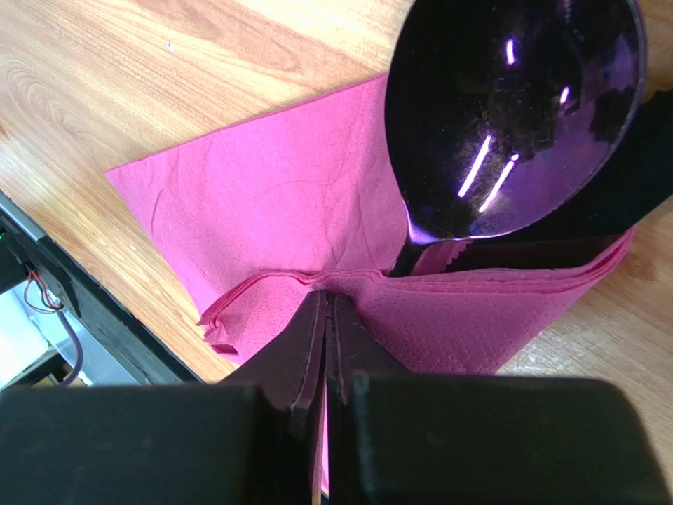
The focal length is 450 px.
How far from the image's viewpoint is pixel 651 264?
0.268 feet

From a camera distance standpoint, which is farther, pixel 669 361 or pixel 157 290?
pixel 157 290

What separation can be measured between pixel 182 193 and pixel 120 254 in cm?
14.0

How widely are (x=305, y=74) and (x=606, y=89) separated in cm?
6.6

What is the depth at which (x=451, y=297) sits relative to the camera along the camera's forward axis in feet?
0.337

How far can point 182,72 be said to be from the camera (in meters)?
0.138

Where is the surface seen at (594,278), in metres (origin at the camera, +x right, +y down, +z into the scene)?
(0.046, 0.005, 0.081)

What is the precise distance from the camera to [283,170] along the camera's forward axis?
13.0 centimetres

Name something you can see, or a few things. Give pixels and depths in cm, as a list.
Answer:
- spoon [515,106]: 7.5 cm

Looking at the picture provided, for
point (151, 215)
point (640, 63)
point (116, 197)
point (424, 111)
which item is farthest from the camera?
point (116, 197)

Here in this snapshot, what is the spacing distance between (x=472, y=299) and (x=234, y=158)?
8.5cm

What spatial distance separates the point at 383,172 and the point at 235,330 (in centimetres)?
12.0

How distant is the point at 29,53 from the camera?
20.4 cm

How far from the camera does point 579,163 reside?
0.073 m

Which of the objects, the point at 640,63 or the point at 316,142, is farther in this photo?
the point at 316,142

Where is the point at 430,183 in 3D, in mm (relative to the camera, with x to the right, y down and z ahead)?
(19, -14, 93)

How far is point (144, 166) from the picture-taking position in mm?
187

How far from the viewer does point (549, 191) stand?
0.079 metres
